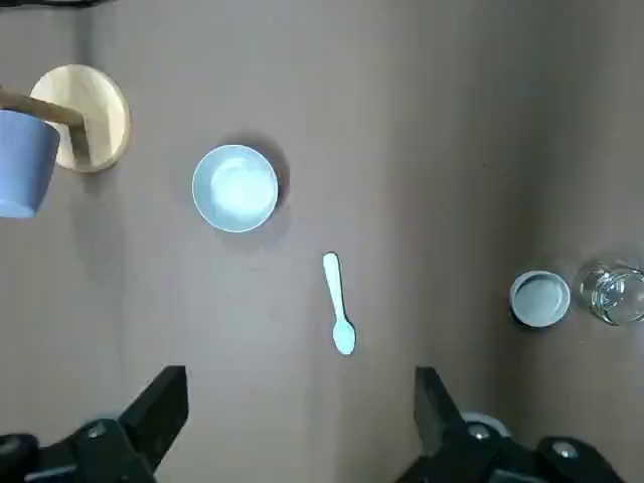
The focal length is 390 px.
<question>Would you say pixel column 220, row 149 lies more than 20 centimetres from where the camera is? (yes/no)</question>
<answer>yes</answer>
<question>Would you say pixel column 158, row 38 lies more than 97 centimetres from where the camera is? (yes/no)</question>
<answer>no</answer>
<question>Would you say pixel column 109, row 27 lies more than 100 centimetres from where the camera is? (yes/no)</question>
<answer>no</answer>
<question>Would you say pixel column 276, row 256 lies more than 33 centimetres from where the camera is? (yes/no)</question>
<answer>yes</answer>
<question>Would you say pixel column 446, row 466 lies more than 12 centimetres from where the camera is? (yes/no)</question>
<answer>no</answer>
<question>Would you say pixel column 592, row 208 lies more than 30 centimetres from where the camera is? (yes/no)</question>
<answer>yes</answer>
